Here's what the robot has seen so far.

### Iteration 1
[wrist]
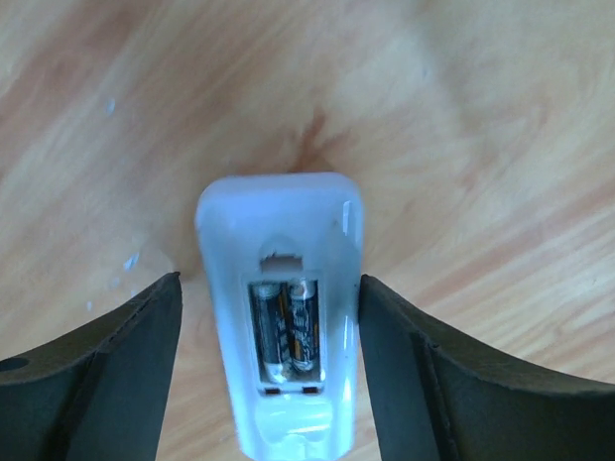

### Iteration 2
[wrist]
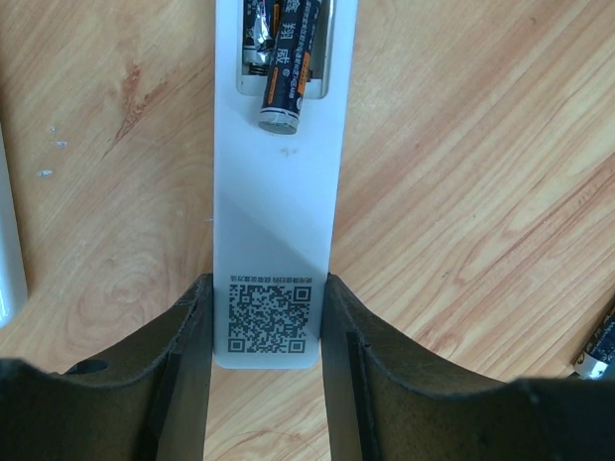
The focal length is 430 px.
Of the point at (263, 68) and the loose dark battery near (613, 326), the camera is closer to the point at (263, 68).
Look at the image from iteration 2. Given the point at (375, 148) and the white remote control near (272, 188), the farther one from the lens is the point at (375, 148).
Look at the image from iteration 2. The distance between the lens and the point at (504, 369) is 185 mm.
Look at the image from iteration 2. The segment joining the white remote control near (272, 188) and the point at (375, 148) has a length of 43 mm.
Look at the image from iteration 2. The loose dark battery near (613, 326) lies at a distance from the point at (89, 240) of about 202 mm.
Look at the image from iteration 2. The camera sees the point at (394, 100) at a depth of 141 mm.
